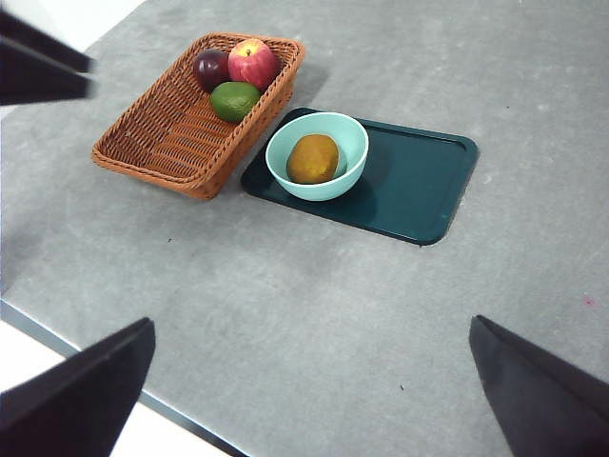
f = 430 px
Measure the bowl at (341,128) to the green fruit at (233,99), straight line. (in centimetres)

16.1 cm

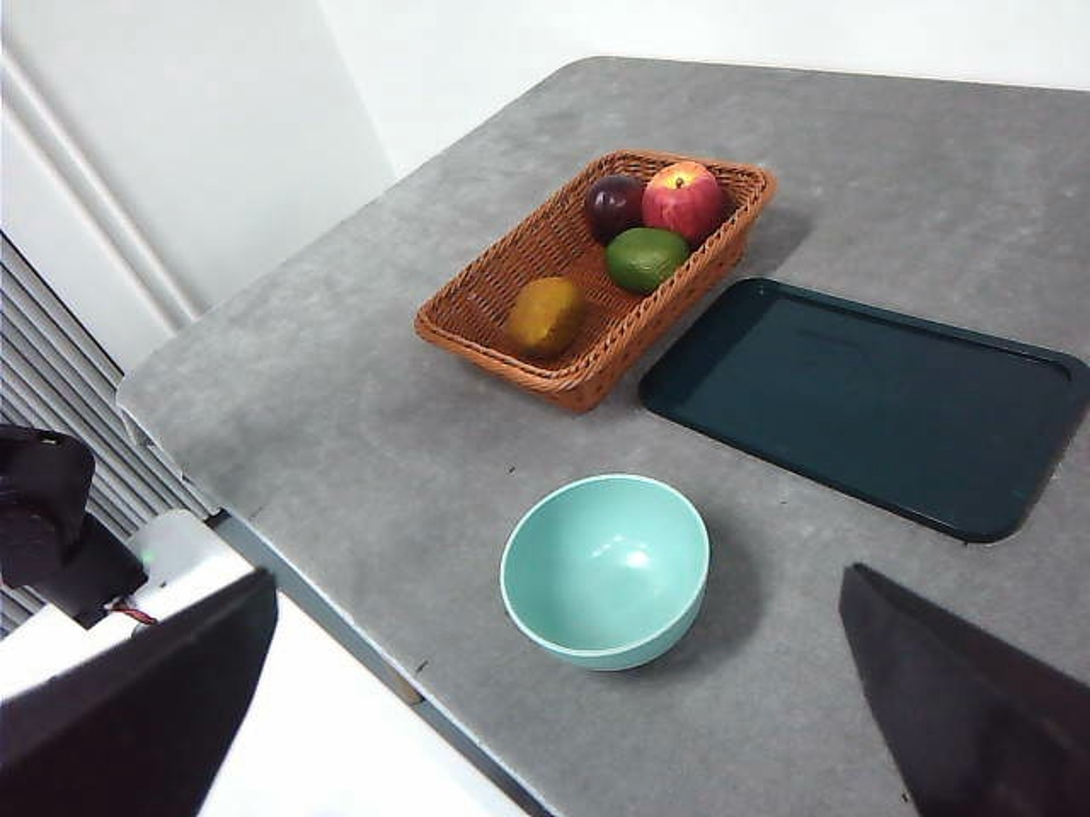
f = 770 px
Measure the green fruit at (644,256) to the bowl at (603,569), straight line. (in centimetres)

26.9 cm

